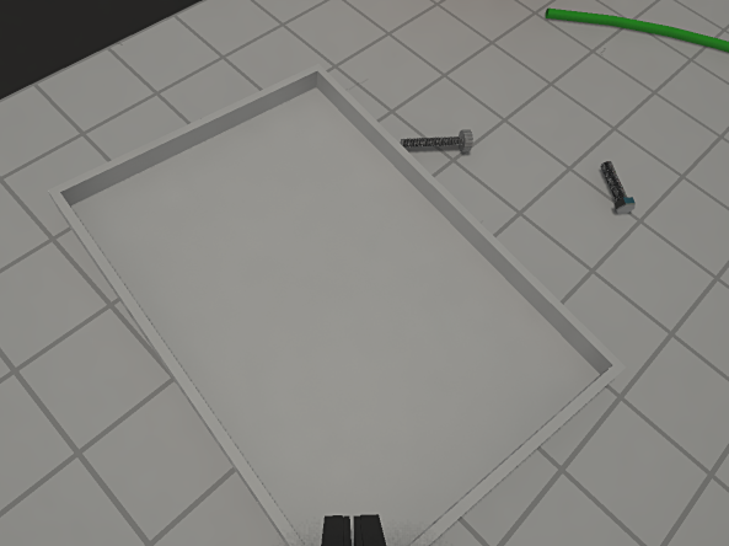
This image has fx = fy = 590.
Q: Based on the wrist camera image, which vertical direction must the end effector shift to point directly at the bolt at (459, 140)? up
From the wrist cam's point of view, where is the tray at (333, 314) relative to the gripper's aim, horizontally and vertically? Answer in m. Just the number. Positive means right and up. [-0.005, 0.048]
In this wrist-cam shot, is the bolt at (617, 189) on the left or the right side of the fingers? right
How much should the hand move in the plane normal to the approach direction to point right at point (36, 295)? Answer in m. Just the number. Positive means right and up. [-0.114, 0.055]
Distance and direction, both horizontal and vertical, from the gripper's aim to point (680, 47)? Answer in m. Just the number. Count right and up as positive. [0.184, 0.170]
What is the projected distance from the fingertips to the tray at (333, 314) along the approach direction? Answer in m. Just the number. 0.068
